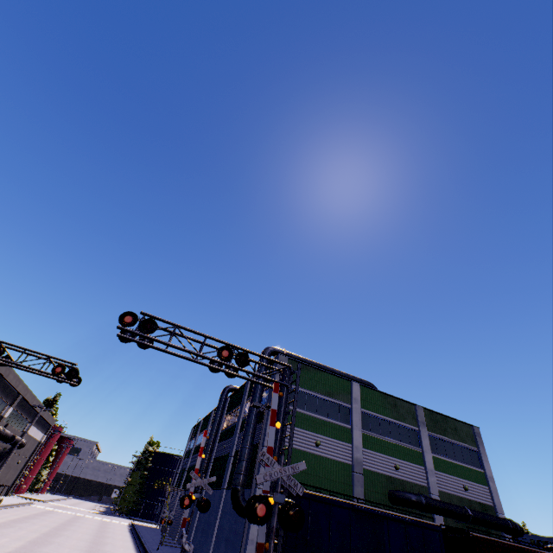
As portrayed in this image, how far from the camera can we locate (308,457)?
21.7 metres

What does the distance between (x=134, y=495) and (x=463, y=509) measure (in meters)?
63.9

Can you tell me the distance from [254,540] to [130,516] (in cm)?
6193

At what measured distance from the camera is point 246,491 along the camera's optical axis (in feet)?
67.7

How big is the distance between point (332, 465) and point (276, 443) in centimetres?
1429

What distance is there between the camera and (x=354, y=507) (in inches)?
632

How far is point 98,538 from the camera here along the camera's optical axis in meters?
25.9

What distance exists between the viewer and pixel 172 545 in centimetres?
2798

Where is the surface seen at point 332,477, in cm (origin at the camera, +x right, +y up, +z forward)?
(435, -1568, 2158)

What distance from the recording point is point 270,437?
33.6 ft

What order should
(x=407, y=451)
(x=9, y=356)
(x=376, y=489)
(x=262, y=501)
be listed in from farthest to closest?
1. (x=407, y=451)
2. (x=376, y=489)
3. (x=9, y=356)
4. (x=262, y=501)

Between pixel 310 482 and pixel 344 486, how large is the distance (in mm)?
3006

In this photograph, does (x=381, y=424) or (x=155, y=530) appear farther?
(x=155, y=530)

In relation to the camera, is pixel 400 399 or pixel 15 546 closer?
pixel 15 546

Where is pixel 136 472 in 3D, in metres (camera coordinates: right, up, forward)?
(-30.63, -42.96, 60.69)

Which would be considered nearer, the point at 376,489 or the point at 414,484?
the point at 376,489

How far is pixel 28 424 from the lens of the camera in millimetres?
39531

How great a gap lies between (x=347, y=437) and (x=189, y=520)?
1347cm

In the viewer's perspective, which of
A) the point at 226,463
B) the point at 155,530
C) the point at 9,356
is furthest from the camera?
the point at 155,530

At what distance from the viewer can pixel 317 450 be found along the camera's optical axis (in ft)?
73.0

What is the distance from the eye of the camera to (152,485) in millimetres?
62188

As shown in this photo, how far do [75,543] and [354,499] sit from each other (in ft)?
71.9

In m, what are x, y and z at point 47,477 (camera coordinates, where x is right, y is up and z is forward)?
(-54.35, -47.77, 65.75)
